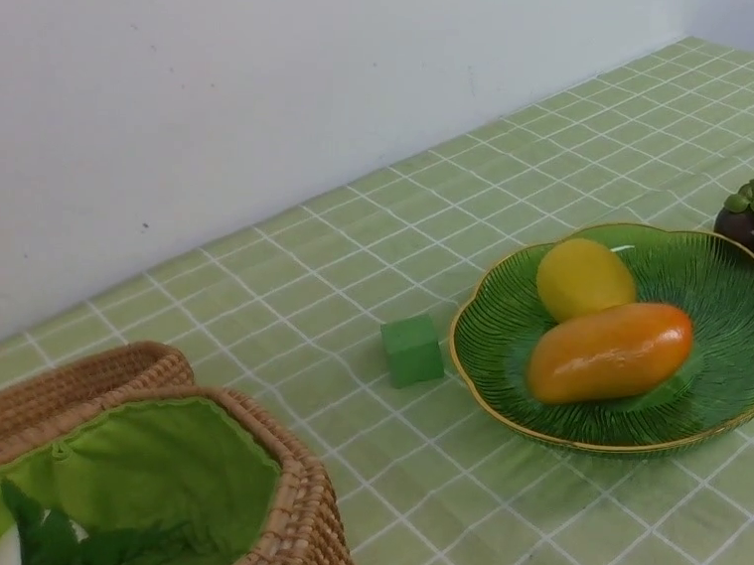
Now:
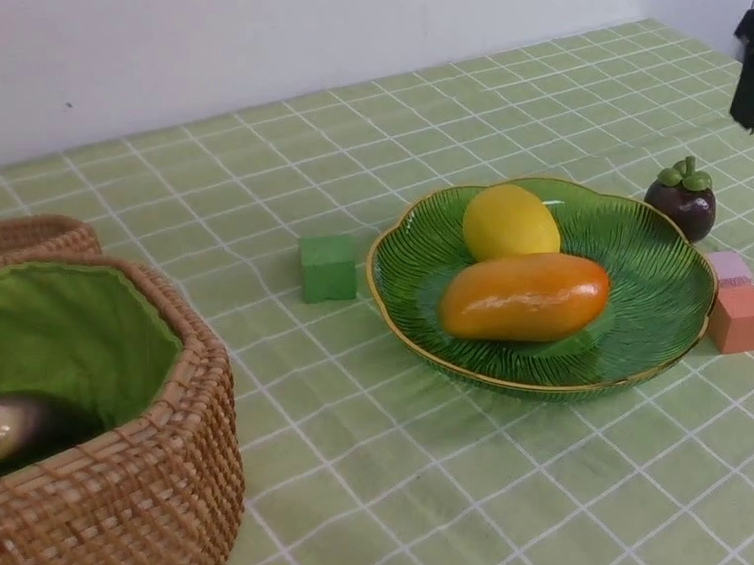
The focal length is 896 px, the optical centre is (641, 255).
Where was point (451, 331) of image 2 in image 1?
[541, 398]
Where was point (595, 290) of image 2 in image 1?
[679, 334]
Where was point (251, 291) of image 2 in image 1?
[343, 385]
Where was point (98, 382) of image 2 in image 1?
[208, 507]
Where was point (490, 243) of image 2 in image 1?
[566, 302]
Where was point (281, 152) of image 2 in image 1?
[351, 237]
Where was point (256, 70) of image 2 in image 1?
[316, 160]
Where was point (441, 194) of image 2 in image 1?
[511, 257]
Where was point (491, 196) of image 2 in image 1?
[560, 253]
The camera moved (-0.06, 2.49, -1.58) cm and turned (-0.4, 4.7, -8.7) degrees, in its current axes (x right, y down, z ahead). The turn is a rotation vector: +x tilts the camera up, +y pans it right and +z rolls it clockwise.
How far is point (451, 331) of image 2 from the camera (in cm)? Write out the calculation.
Match in image 1: (541, 398)
Lens distortion: small
Without the rotation = (541, 398) rotated by (0.4, -4.7, 8.7) degrees = (446, 371)
Disparity in y = 371 - 331 = 40 px
Pixels from centre = 371 - 255 = 116 px
Depth = (focal length * move down - pixels from centre * move ahead) / disparity = (896 * 2.49 - 116 * (-1.58)) / 40 = (2231.04 - (-183.28)) / 40 = 2414.32 / 40 = 60.4 cm
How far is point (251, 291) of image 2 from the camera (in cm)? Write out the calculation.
Match in image 1: (343, 385)
Lens distortion: small
Without the rotation = (343, 385) rotated by (0.4, -4.7, 8.7) degrees = (243, 329)
Disparity in y = 329 - 291 = 38 px
Pixels from centre = 329 - 255 = 74 px
Depth = (focal length * move down - pixels from centre * move ahead) / disparity = (896 * 2.49 - 74 * (-1.58)) / 38 = (2231.04 - (-116.92)) / 38 = 2347.96 / 38 = 61.8 cm
